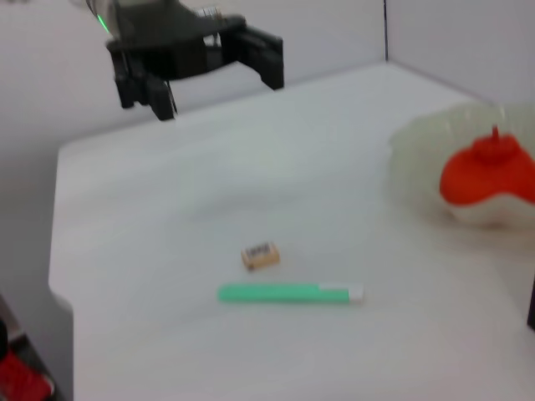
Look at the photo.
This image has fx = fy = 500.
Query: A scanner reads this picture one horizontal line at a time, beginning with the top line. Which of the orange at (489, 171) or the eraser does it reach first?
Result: the orange
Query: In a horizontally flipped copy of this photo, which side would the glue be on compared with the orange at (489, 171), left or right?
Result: right
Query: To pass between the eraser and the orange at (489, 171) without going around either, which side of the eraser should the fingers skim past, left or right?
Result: right
